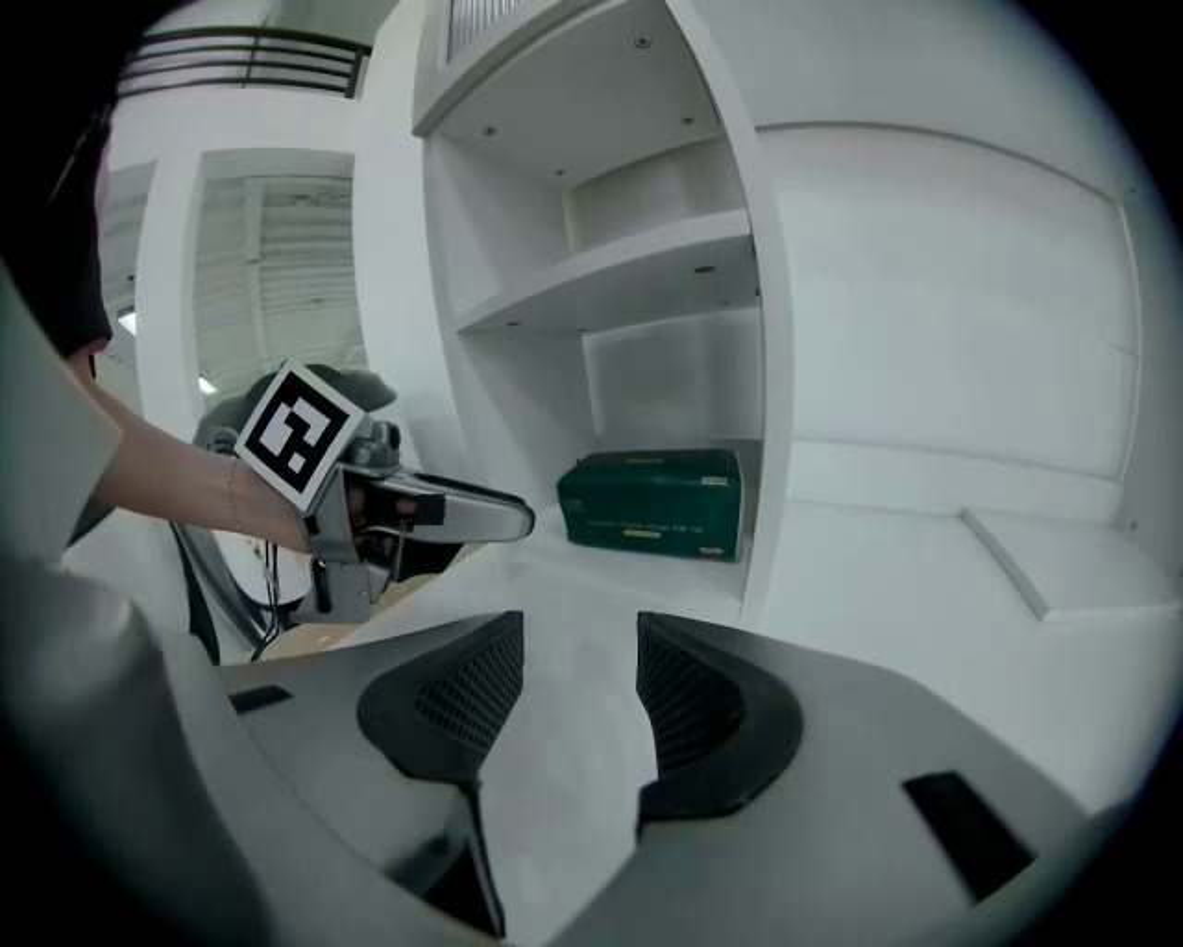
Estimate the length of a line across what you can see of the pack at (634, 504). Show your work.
Physical span ~ 16.0 cm
Opposite edges: (559, 504), (742, 504)
Apparent span = 742 - 559 = 183 px
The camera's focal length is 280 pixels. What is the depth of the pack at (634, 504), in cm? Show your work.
Depth = focal length * physical span / apparent span = 280 * 16.0 / 183 = 24.5 cm
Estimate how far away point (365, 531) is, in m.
0.148
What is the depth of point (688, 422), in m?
0.395
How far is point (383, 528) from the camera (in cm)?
15.2
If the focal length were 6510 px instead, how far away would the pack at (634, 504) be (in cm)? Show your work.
Depth = focal length * physical span / apparent span = 6510 * 16.0 / 183 = 569.2 cm
